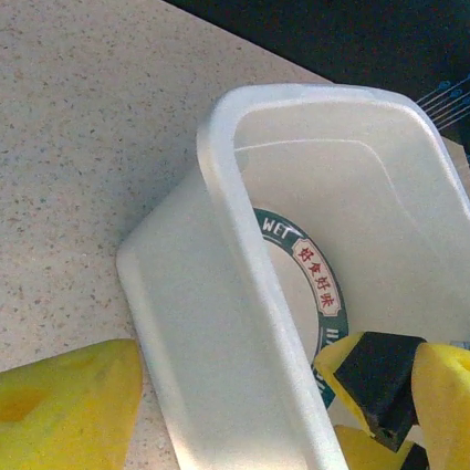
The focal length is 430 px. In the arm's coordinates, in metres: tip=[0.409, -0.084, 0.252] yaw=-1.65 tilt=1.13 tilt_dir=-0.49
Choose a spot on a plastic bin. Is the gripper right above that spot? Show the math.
Plastic bin: at (352, 163)
Going straight down, the gripper lands at: (20, 410)
Gap right in the image ≈ 0.180 m
Gap up in the image ≈ 0.196 m
Image right, in the arm's axes = (cos(yaw), sin(yaw)) = (cos(-1.65), sin(-1.65)) = (-0.079, -0.997)
Image up, in the arm's axes = (-sin(yaw), cos(yaw)) = (0.997, -0.079)
Move = gap right × image right + gap up × image up = 0.180 × (-0.079, -0.997) + 0.196 × (0.997, -0.079) = (0.181, -0.195) m
Target = tip + move = (0.409, -0.084) + (0.181, -0.195) = (0.590, -0.279) m
Length of the move = √(0.181² + (-0.195)²) = 0.266 m
Lined up (within 0.02 m)? 0.266 ≥ 0.02, so no
